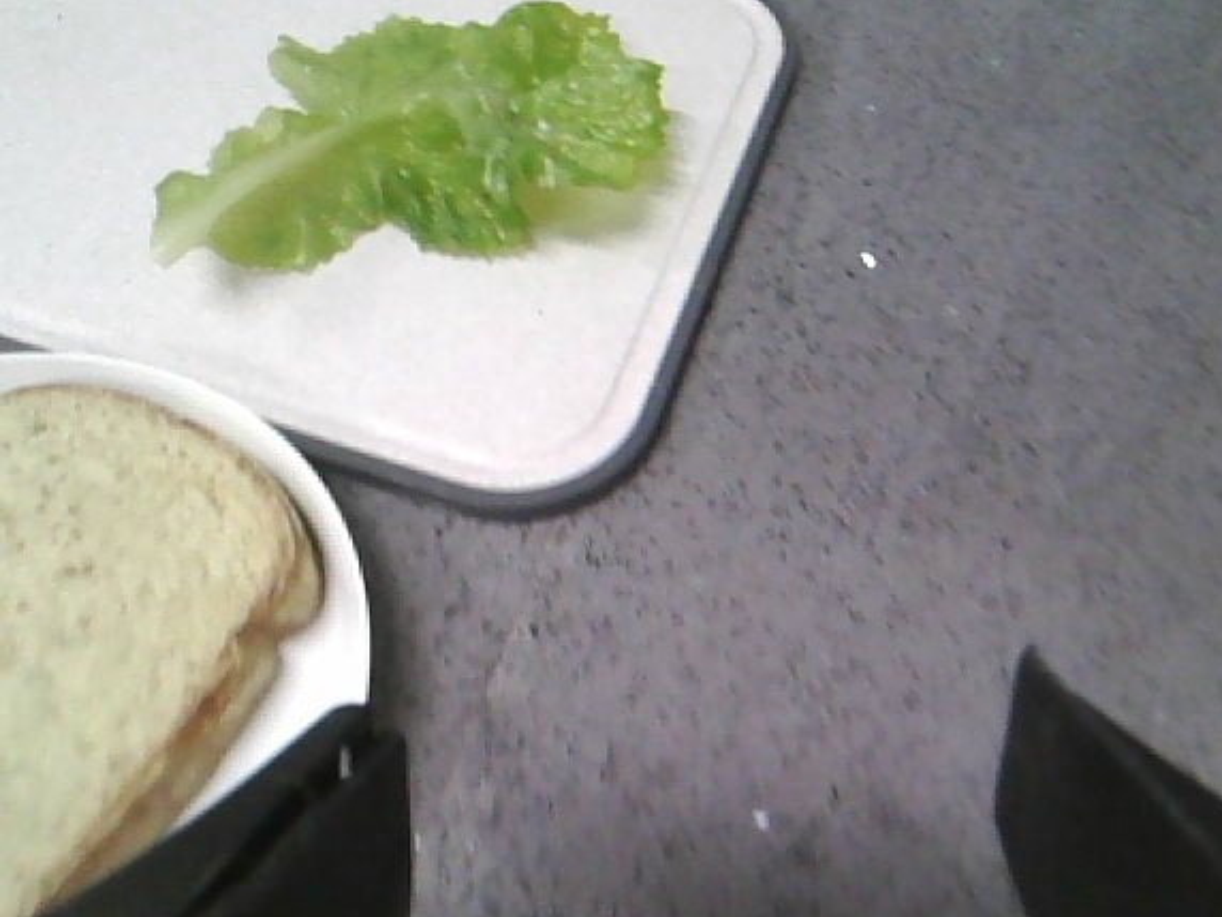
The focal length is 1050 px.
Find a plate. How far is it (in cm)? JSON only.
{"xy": [325, 659], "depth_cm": 24.6}
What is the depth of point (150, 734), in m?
0.227
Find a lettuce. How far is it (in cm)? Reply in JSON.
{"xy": [424, 129], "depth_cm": 33.1}
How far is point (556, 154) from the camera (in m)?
0.328
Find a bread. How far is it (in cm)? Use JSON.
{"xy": [159, 563], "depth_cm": 24.6}
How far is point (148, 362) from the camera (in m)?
0.297
